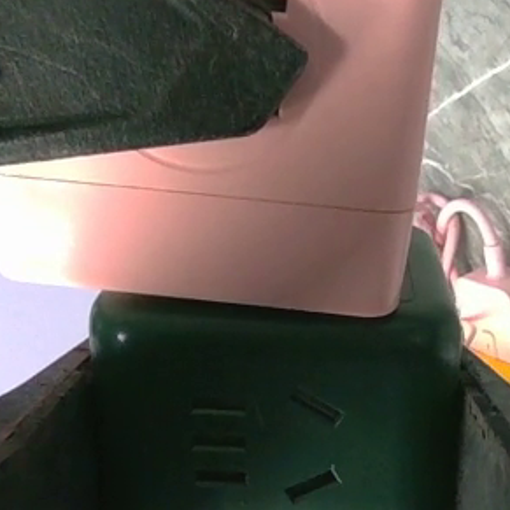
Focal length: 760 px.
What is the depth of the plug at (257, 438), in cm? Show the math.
Actual span: about 5.5 cm
Opposite edges: (98, 450), (458, 425)
Apparent span = sqrt((458 - 98)^2 + (450 - 425)^2) = 361 px
Distance = focal length * actual span / apparent span = 760 * 5.5 / 361 = 11.6 cm
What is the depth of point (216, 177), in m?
0.102
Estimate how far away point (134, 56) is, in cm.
8.8
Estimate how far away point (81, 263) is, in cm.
10.8
